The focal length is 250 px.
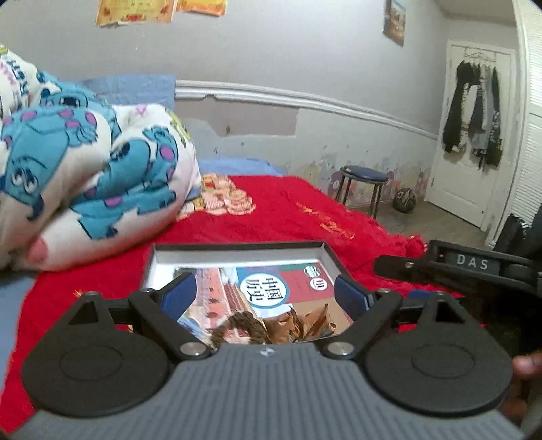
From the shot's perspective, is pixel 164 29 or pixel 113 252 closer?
pixel 113 252

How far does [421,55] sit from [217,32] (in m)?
2.016

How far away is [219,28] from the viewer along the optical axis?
1.009 meters

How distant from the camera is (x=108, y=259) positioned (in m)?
0.403

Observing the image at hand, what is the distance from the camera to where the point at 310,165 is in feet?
5.360

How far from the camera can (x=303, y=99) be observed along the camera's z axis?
141.3cm

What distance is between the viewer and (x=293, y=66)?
1.291m

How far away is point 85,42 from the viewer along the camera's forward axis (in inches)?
28.47

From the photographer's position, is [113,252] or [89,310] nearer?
[89,310]

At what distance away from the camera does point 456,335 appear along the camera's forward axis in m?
0.053

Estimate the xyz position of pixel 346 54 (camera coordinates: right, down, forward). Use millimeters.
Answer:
(537, -1097, 1412)

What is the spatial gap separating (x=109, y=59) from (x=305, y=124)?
1.184 meters

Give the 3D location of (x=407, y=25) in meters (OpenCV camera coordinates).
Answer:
(1.275, -1.730, 1.544)

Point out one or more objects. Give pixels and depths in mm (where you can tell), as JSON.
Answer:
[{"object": "blue-topped stool", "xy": [364, 176], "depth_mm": 1356}, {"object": "brown braided cord", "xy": [244, 326]}, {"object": "folded cartoon-print quilt", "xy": [85, 162], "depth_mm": 366}, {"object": "red blanket", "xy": [305, 210], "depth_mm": 696}, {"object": "ball", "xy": [405, 200], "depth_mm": 2147}, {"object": "white door", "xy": [467, 189], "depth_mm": 2180}]

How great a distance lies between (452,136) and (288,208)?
261.6cm

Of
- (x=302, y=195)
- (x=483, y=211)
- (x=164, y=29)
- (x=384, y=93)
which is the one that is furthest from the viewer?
(x=483, y=211)

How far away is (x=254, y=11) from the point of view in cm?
103.6

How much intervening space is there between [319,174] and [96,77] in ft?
4.869
